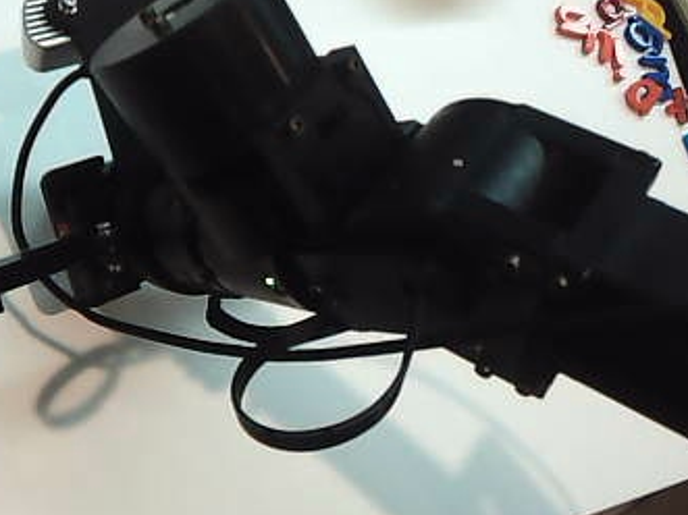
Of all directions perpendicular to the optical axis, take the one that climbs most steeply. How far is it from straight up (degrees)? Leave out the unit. 58
